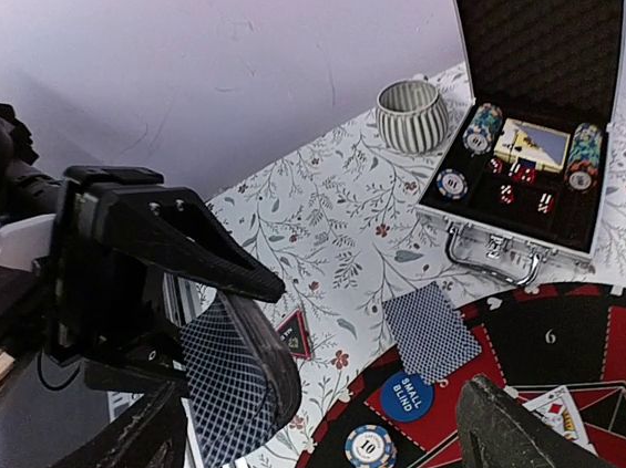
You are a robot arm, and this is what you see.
Query: From the camera's view, the space between the face-up card at column 554, row 407 and the blue-striped poker chip at column 370, row 449 lies on which side of the blue-striped poker chip at column 370, row 449, right or left?
Result: right
Query: Suppose the frame gets spun around a half turn. Would the face-up card at column 554, row 407 then be to the left or right of the blue-striped poker chip at column 370, row 449?
Result: left
